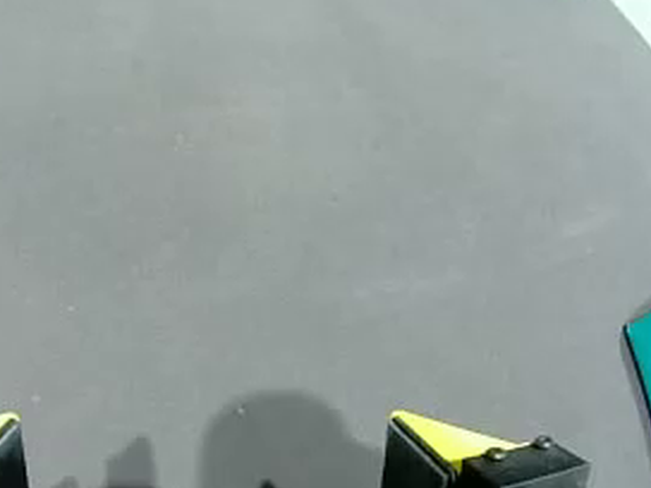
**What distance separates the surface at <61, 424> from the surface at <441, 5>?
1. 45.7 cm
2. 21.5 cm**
1

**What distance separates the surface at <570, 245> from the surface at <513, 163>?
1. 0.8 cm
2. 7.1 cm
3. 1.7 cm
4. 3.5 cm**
2

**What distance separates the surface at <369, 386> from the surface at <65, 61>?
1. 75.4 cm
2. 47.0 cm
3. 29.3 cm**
3

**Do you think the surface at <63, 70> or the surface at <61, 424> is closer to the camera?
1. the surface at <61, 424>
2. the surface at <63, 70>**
1

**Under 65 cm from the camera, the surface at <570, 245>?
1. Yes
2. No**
1

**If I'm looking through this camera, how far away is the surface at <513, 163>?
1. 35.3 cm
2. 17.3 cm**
1

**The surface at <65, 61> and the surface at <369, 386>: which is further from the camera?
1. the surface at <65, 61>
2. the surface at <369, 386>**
1

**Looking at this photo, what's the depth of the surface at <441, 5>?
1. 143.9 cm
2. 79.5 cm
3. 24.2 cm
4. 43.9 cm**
4

